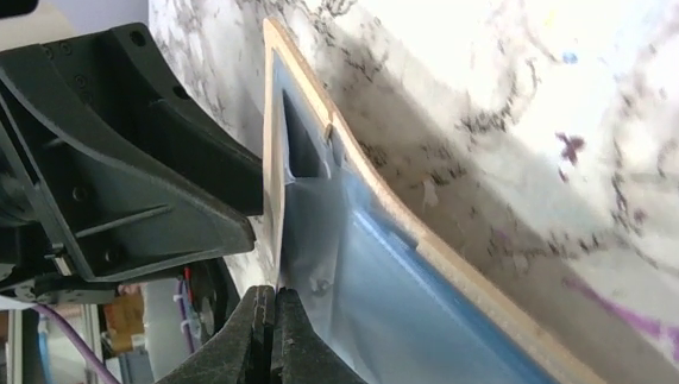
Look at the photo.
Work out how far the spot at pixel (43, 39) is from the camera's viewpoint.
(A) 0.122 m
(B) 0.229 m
B
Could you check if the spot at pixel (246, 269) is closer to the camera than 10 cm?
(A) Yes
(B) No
B
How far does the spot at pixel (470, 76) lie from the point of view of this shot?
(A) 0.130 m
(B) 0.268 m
A
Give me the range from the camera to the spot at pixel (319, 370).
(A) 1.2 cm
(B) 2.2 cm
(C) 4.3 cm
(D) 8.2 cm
D
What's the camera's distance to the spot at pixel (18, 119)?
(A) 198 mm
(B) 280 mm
A
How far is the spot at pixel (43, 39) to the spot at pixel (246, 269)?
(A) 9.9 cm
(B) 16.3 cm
B
